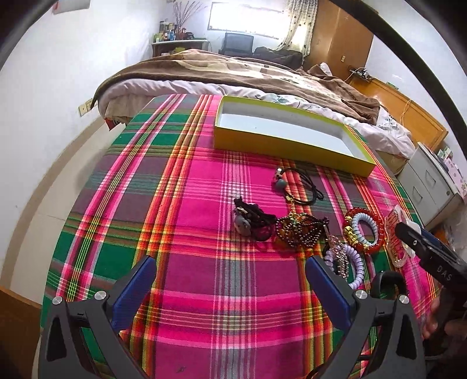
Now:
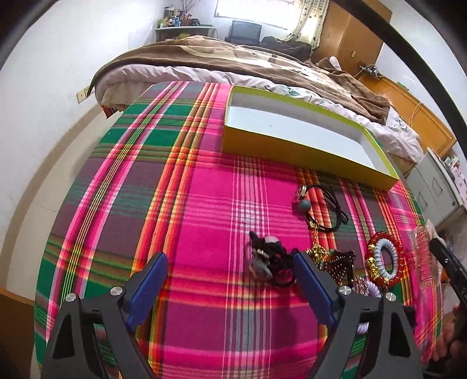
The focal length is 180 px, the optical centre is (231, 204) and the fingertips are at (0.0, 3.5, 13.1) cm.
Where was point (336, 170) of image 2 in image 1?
[312, 158]
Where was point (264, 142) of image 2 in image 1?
[248, 138]
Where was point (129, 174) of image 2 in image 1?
[140, 166]
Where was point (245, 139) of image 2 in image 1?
[233, 136]
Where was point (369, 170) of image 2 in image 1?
[345, 157]
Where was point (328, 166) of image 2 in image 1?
[304, 155]
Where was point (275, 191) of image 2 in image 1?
[258, 175]
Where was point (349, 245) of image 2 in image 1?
[325, 215]
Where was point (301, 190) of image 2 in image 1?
[277, 171]
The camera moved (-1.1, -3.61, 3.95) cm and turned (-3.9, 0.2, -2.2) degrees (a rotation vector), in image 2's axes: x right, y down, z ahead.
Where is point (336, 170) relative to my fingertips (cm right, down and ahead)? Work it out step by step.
In image 1: (312, 158)
Lens distortion: noticeable, but triangulation still works here
Without the rotation = (312, 158) rotated by (3.9, -0.2, 2.2) degrees = (315, 148)
Shift in y = 148 - 170 = -22 px
Pixels from centre = 148 - 204 = -56 px
Depth = (focal length * move down - pixels from centre * move ahead) / shift = (180 * (-3.61) - (-56) * 3.95) / (-22) = (-649.8 - (-221.2)) / (-22) = -428.6 / (-22) = 19.5 cm
Right of the camera ~ 13.1 cm
Down from the camera ~ -4.3 cm
Offset = (right, down, depth) - fingertips = (13.1, -4.3, 19.5) - (0.0, 3.5, 13.1) = (13.1, -7.8, 6.4) cm
Is that point where the fingertips would close? no
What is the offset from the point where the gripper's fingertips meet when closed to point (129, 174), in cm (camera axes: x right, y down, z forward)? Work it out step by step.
In image 1: (140, 166)
Lens distortion: too large to triangulate
Depth ~ 15.6 cm
Right of the camera ~ -10.2 cm
Down from the camera ~ -2.9 cm
Offset = (right, down, depth) - fingertips = (-10.2, -2.9, 15.6) - (0.0, 3.5, 13.1) = (-10.2, -6.4, 2.5) cm
Is that point where the fingertips would close? no
